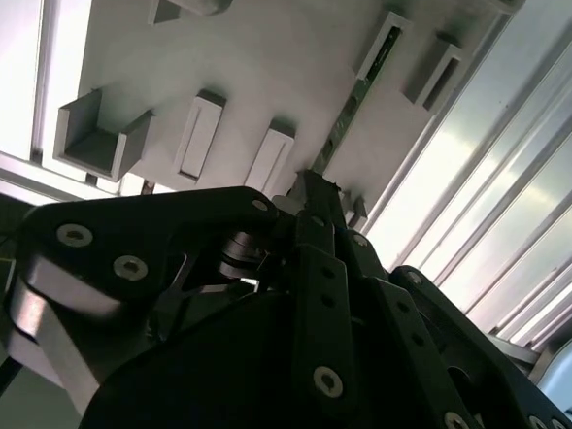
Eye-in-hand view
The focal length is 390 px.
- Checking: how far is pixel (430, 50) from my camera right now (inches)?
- 8.5 inches
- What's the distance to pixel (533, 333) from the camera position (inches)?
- 13.3 inches
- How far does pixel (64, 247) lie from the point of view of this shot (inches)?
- 2.8 inches
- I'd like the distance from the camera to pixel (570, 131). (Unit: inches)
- 9.6 inches
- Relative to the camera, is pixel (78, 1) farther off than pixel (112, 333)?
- yes
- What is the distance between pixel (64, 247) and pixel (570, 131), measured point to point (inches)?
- 11.4 inches
